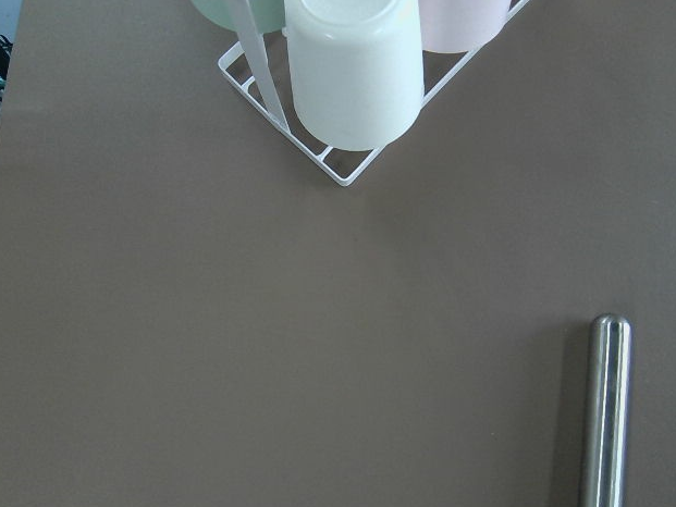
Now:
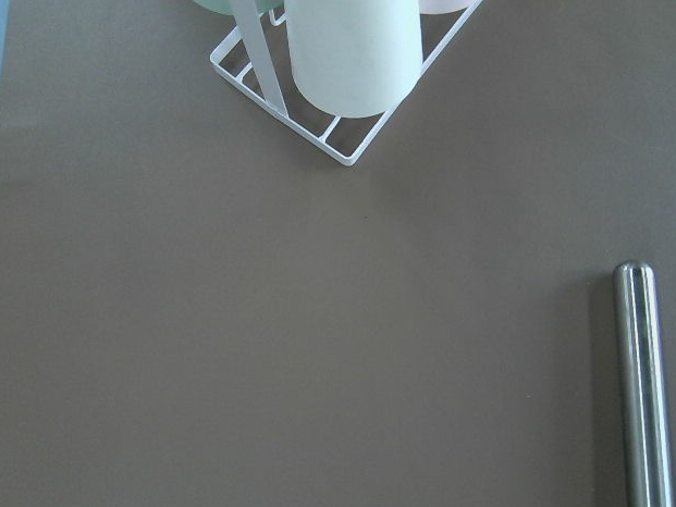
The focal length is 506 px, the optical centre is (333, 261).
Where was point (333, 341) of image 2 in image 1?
[309, 358]
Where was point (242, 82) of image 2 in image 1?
[247, 90]
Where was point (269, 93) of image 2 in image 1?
[271, 106]
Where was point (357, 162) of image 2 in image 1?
[353, 184]
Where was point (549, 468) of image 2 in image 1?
[503, 506]
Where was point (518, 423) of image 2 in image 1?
[479, 459]
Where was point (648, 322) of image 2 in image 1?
[618, 378]
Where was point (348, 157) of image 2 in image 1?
[344, 178]
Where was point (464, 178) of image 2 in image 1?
[456, 212]
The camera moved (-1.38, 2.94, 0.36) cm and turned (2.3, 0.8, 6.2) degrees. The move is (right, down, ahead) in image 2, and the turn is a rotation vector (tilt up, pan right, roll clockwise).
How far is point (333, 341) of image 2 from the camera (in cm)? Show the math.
Same point in image 1: (309, 358)
Lens distortion: small
With the camera's turn undone = (309, 358) rotated by (-2.3, -0.8, -6.2) degrees = (314, 382)
Shift in y = 382 - 341 = 41 px
Pixels from centre = 382 - 261 = 121 px
Depth = (focal length * move down - pixels from centre * move ahead) / shift = (506 * 2.94 - 121 * 0.36) / 41 = (1487.64 - 43.56) / 41 = 1444.08 / 41 = 35.2 cm
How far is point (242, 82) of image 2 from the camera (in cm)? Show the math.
Same point in image 1: (247, 90)
Lens distortion: small
With the camera's turn undone = (247, 90) rotated by (-2.3, -0.8, -6.2) degrees = (224, 122)
Shift in y = 122 - 82 = 40 px
Pixels from centre = 122 - 261 = -139 px
Depth = (focal length * move down - pixels from centre * move ahead) / shift = (506 * 2.94 - (-139) * 0.36) / 40 = (1487.64 - (-50.04)) / 40 = 1537.68 / 40 = 38.4 cm
